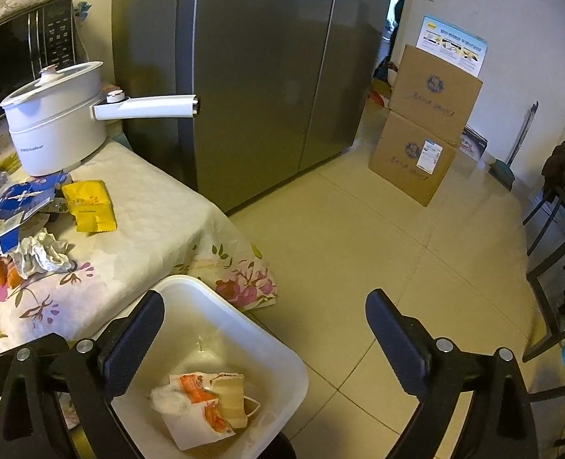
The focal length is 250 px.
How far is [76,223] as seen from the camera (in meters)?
0.265

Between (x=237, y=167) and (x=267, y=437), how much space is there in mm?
575

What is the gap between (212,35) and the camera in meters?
0.336

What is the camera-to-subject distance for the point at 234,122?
51.7 cm

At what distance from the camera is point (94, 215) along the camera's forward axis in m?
0.264

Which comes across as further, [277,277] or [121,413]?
[277,277]

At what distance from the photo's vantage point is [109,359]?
0.056 meters

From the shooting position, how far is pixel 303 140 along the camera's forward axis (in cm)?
79.0

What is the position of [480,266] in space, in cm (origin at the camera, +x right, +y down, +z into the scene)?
(82.2, 15.5, 80.3)

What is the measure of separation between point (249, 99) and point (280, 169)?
0.993 feet

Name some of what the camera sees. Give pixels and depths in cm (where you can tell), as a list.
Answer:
- foil wrapper (42, 257)
- orange-and-white wrapper (193, 407): 31.2 cm
- bin (225, 308): 28.8 cm
- tan mask (232, 400): 33.8 cm

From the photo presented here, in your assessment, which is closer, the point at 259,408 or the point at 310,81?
the point at 259,408

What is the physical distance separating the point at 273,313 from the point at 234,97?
1.602ft

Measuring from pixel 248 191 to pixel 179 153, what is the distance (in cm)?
24.9

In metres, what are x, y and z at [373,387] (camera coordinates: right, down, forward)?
(0.216, 0.362, 0.472)

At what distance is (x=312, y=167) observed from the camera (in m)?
1.013

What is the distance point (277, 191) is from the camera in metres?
0.869

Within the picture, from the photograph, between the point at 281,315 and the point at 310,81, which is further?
the point at 310,81
